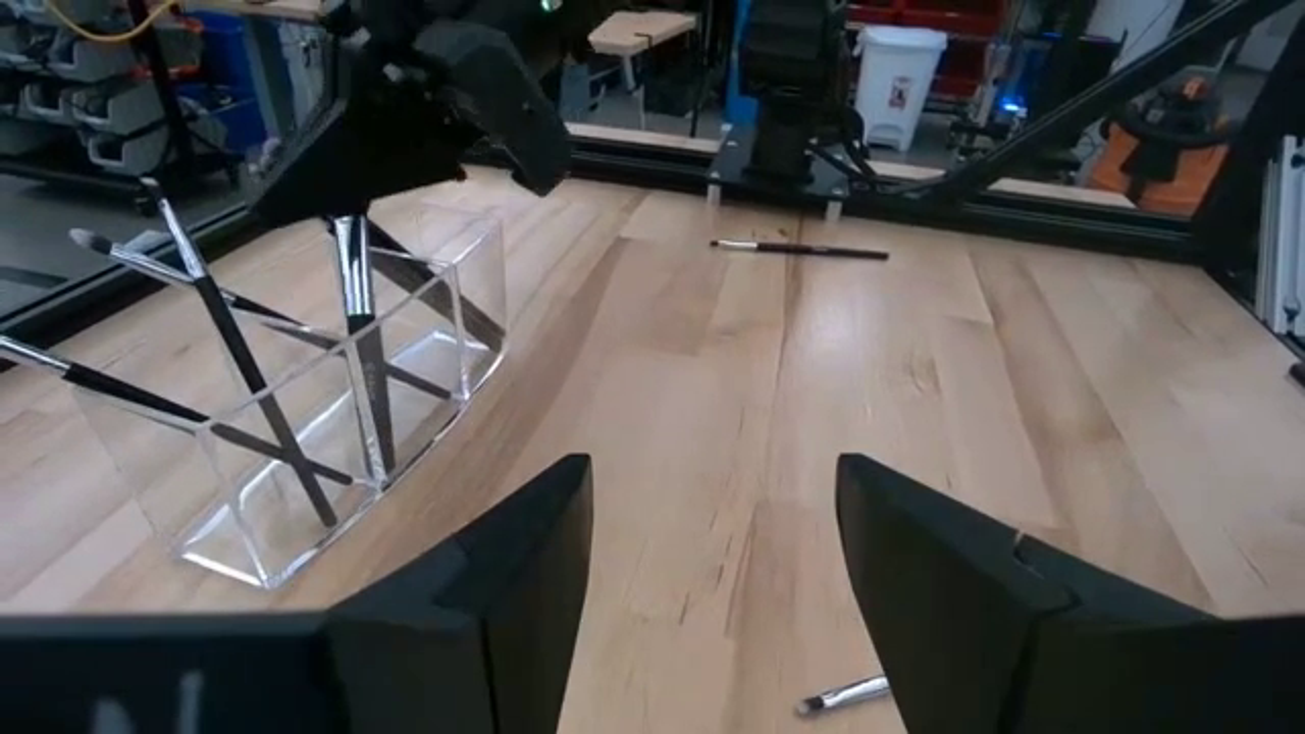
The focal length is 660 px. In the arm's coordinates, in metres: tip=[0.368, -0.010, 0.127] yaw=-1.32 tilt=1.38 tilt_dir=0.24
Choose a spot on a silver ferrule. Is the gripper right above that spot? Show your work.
Silver ferrule: at (351, 225)
Going straight down, the gripper lands: below the picture
Gap right in the picture: about -0.144 m
Gap up in the picture: about 0.197 m
Picture right, in the arm's axes = (cos(yaw), sin(yaw)) = (cos(-1.32), sin(-1.32)) = (0.248, -0.969)
Picture up, in the arm's axes = (-sin(yaw), cos(yaw)) = (0.969, 0.248)
Move = gap right * picture right + gap up * picture up = -0.144 * (0.248, -0.969) + 0.197 * (0.969, 0.248) = (0.155, 0.188) m
Target = tip + move = (0.368, -0.010) + (0.155, 0.188) = (0.523, 0.178) m
Length of the move = sqrt(0.155^2 + 0.188^2) = 0.244 m
Lined up (within 0.02 m)? 0.244 >= 0.02, so no
